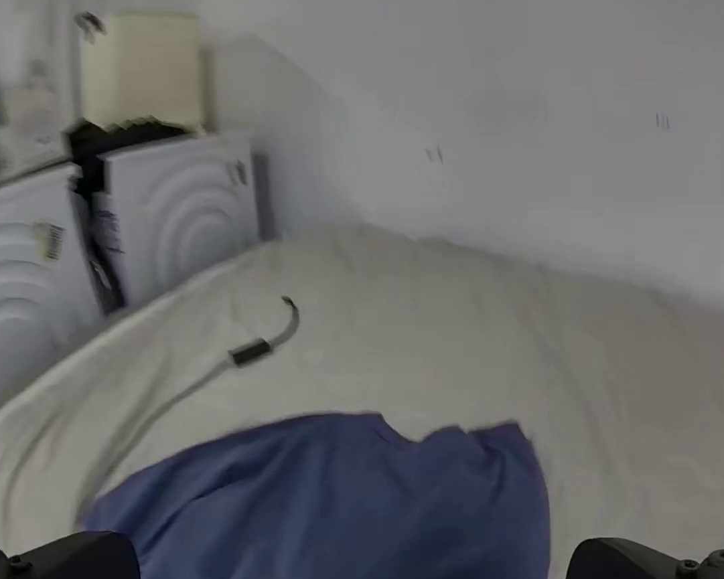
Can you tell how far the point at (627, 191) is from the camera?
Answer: ~872mm
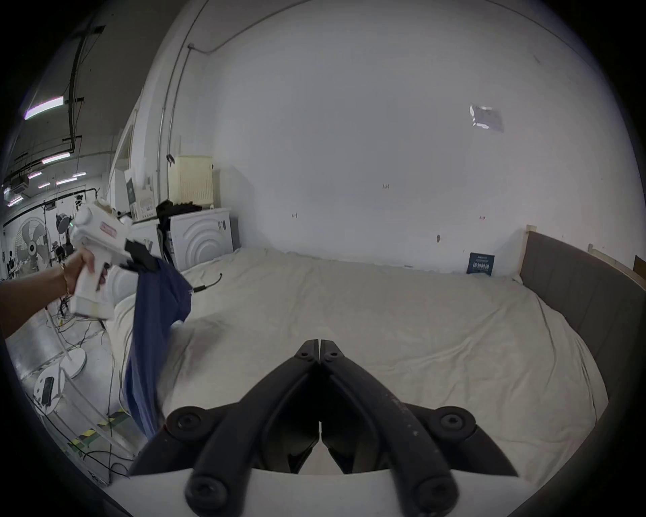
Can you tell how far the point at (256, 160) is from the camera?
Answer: ~1372mm
